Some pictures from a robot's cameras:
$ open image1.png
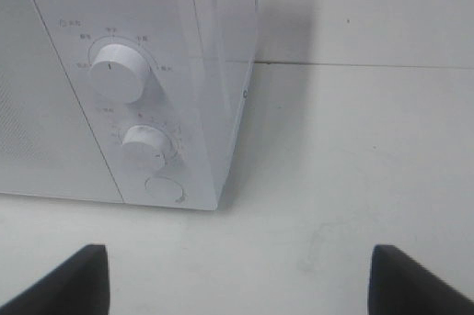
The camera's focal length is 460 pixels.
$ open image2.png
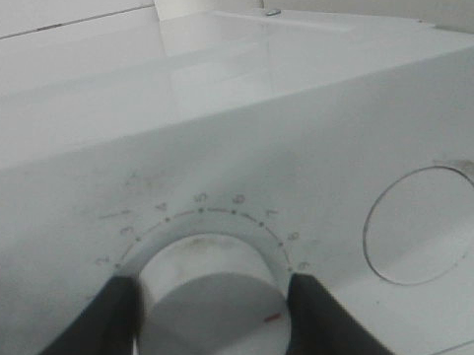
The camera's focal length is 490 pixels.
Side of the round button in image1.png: left.
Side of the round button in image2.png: right.
